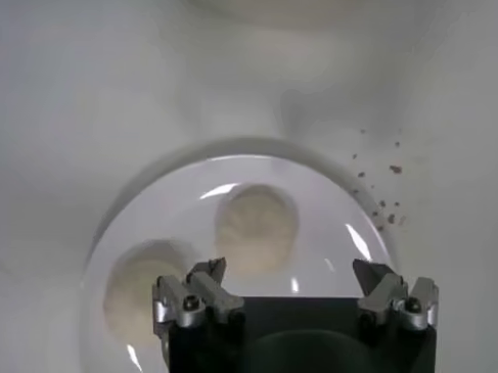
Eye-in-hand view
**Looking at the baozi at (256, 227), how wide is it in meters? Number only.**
0.084

